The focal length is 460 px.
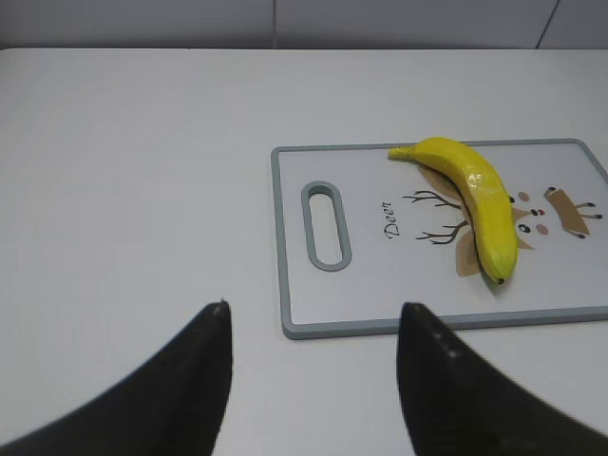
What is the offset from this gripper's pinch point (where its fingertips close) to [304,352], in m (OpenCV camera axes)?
(-0.003, 0.078, 0.250)

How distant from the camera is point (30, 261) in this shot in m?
0.420

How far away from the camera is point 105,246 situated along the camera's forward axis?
43.3 centimetres

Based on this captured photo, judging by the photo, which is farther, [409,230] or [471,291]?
[409,230]

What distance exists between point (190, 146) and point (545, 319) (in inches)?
15.50

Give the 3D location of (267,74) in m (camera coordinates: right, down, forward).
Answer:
(-0.052, -0.188, 0.631)

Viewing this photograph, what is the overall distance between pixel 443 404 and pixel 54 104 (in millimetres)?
615

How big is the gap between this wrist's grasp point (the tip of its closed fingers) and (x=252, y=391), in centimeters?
25.4

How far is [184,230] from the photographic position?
448mm

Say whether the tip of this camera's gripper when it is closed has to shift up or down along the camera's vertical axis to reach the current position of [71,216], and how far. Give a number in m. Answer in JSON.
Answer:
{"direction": "up", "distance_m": 0.030}

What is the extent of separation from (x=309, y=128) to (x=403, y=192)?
0.145 meters

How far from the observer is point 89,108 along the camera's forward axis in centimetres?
57.1

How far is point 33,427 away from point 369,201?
1.098 ft

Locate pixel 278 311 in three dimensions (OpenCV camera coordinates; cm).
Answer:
(-2.3, 8.2, 39.4)

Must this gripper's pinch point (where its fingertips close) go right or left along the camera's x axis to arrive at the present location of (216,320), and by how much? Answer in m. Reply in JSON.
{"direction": "left", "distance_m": 0.022}

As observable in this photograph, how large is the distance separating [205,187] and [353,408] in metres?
0.263

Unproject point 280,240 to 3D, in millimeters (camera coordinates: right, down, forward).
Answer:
(-24, 25, 437)

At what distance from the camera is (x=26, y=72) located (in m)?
0.620

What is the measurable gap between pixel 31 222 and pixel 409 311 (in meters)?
0.443

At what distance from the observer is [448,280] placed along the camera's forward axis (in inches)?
16.21

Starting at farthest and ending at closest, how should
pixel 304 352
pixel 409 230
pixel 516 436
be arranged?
1. pixel 409 230
2. pixel 304 352
3. pixel 516 436

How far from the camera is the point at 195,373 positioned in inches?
3.43

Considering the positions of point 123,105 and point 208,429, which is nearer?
point 208,429

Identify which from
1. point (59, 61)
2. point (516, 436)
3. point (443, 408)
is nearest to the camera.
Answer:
point (516, 436)

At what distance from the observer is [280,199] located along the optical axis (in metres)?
0.471

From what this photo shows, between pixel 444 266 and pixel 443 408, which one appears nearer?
pixel 443 408

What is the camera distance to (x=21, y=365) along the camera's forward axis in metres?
0.358
